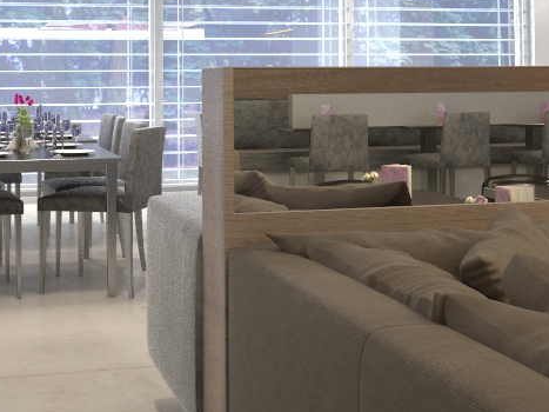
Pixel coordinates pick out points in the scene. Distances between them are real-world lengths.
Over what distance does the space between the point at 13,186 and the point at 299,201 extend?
6.62m

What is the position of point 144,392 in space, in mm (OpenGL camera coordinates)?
(-412, -578, -3407)

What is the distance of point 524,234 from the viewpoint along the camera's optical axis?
201cm

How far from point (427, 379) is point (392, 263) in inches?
22.2

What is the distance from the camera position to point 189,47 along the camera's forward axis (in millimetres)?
8922

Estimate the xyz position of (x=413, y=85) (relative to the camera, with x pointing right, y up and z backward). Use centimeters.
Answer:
(32, 28, -240)

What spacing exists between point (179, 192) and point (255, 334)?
22.5ft

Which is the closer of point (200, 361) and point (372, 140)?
point (372, 140)

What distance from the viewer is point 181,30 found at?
8.88m

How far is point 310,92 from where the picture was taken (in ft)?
7.67

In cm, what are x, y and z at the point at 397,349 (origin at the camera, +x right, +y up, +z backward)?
(16, -19, -144)

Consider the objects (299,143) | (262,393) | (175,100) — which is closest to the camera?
(262,393)

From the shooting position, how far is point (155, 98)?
881 cm

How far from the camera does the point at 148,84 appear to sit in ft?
29.1

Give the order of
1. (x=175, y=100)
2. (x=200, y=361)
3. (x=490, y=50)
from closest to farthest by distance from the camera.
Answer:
(x=200, y=361), (x=175, y=100), (x=490, y=50)

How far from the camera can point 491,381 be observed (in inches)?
49.6

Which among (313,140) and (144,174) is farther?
(144,174)

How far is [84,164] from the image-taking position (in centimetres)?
474

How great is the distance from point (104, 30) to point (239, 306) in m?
6.86

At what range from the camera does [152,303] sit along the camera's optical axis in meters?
3.15

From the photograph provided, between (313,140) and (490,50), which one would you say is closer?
(313,140)

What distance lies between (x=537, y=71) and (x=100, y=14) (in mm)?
6659

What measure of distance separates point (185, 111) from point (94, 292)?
419cm
